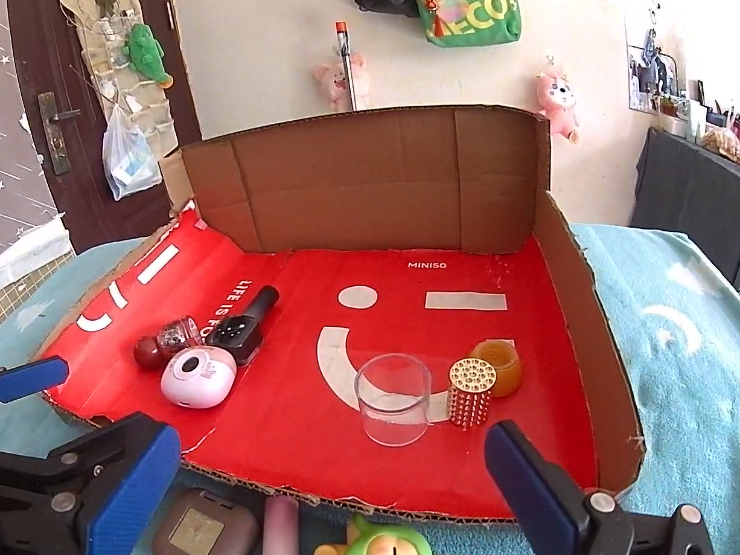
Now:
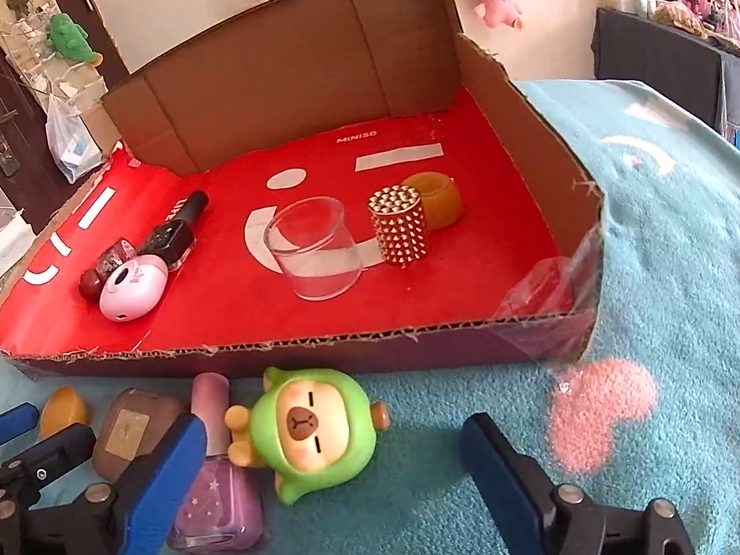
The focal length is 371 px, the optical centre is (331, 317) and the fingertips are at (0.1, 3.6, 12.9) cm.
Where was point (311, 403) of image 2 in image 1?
out of view
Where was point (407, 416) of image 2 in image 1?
out of view
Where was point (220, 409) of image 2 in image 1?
[294, 534]
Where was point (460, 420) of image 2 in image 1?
out of view
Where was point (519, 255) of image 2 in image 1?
[564, 448]
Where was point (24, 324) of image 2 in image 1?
[69, 370]
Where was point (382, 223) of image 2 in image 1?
[459, 394]
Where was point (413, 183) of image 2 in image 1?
[485, 352]
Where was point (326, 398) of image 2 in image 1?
[406, 553]
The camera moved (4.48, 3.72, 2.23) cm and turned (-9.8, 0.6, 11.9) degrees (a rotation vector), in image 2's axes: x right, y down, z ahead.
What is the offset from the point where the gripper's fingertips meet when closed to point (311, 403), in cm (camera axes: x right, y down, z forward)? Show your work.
In image 1: out of view, so can't triangulate
Depth ≈ 11.0 cm
Right of the camera = (x − centre x) × depth ÷ focal length = (311 − 331) × 11.0 ÷ 371 = -0.6 cm
Down from the camera = (y − centre y) × depth ÷ focal length = (403 − 317) × 11.0 ÷ 371 = 2.5 cm
From the fingertips = (right, down, depth) − fingertips = (-0.6, 2.5, 11.0) − (0.1, 3.6, 12.9) = (-0.7, -1.1, -1.9) cm
Between the fingers? maybe
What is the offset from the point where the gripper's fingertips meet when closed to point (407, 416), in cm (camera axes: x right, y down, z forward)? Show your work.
In image 1: out of view, so can't triangulate
Depth ≈ 12.9 cm
Right of the camera ≈ 2.8 cm
Down from the camera ≈ 3.6 cm
From the fingertips = (right, down, depth) − fingertips = (2.8, 3.6, 12.9) − (0.1, 3.6, 12.9) = (2.7, 0.0, 0.0) cm
Between the fingers? maybe
